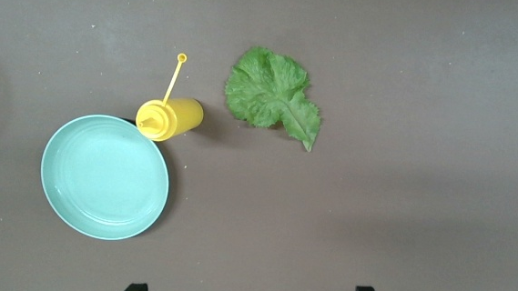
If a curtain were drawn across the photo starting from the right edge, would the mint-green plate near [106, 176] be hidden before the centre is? no
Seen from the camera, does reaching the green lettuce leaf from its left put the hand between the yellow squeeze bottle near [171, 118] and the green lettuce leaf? yes
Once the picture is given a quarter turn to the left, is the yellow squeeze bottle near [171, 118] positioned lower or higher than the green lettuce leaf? lower
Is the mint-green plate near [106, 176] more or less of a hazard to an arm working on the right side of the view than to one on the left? less
